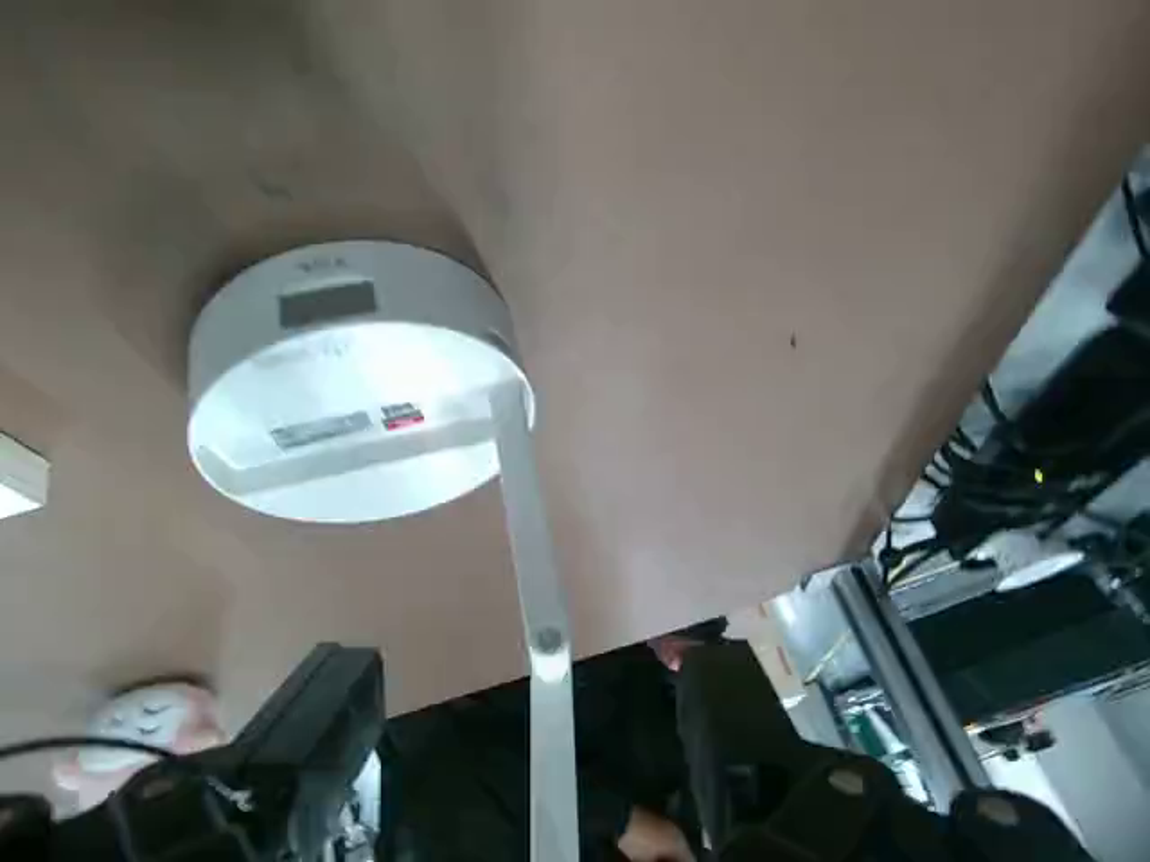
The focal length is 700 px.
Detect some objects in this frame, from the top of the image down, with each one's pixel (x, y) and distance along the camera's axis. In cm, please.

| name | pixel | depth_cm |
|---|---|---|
| white round plastic container | [354, 381] | 21.9 |
| silver metal bar | [532, 519] | 21.0 |
| silver metal bar | [949, 765] | 58.7 |

